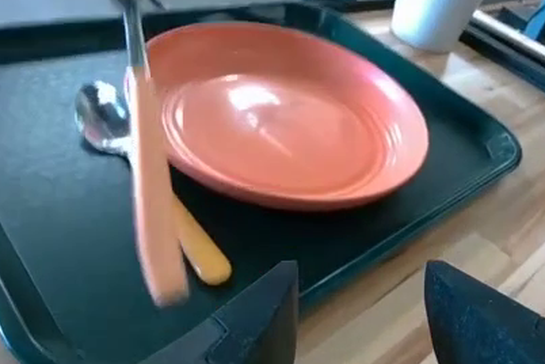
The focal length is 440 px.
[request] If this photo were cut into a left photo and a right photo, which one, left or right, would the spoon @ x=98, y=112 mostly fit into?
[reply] left
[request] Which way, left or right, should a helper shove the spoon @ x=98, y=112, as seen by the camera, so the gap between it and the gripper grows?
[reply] left
